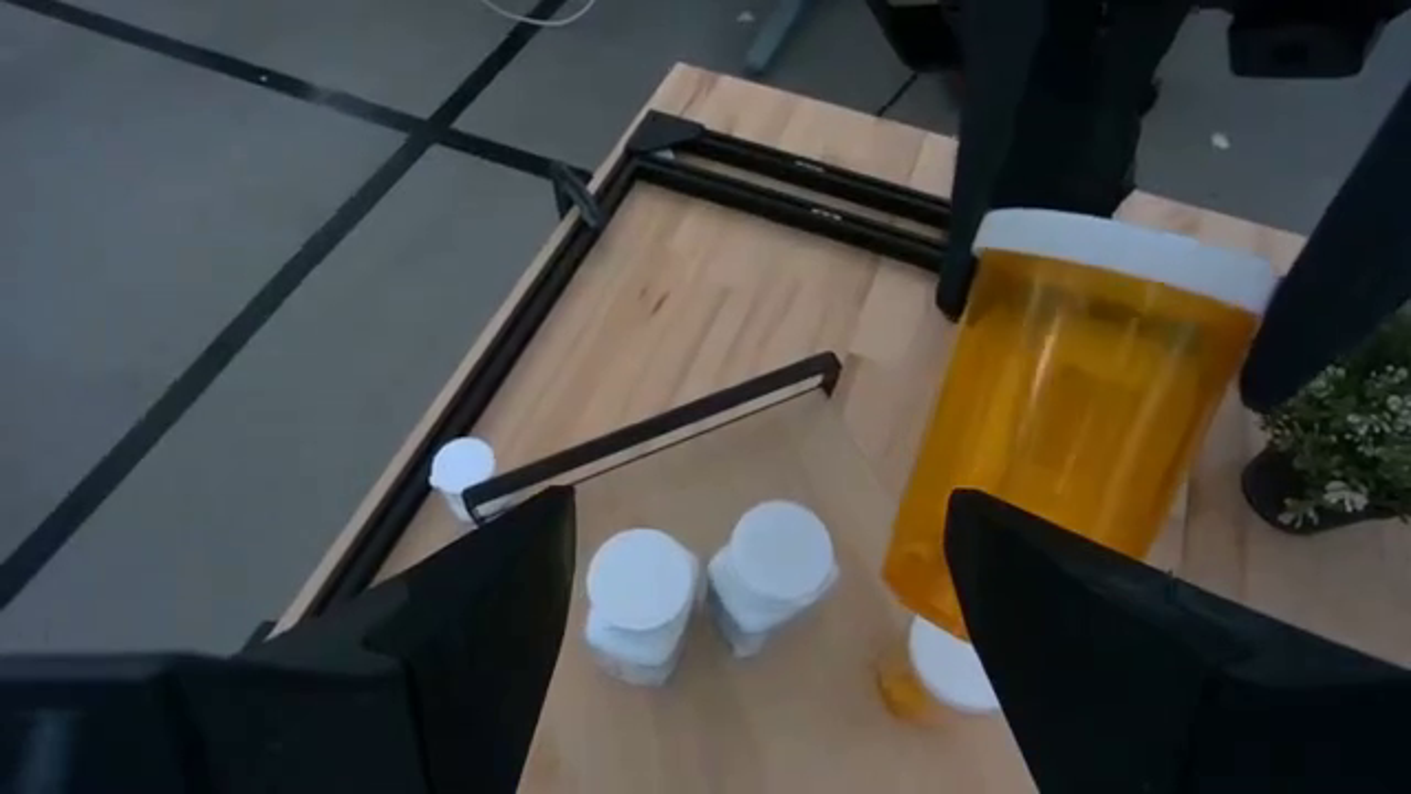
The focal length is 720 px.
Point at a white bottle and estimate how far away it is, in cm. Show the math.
Position in the image: (772, 570)
Endpoints: (731, 533), (799, 612)
Size in pixels = sqrt((799 - 731)^2 + (612 - 533)^2) = 104 px
Physical size: about 3.7 cm
Depth = focal length * physical size / size in pixels = 720 * 3.7 / 104 = 25.6 cm
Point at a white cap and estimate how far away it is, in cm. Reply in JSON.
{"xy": [1222, 274], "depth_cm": 9.6}
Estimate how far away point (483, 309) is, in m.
1.641
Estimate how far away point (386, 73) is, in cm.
208.2
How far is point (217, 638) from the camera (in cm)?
125.6
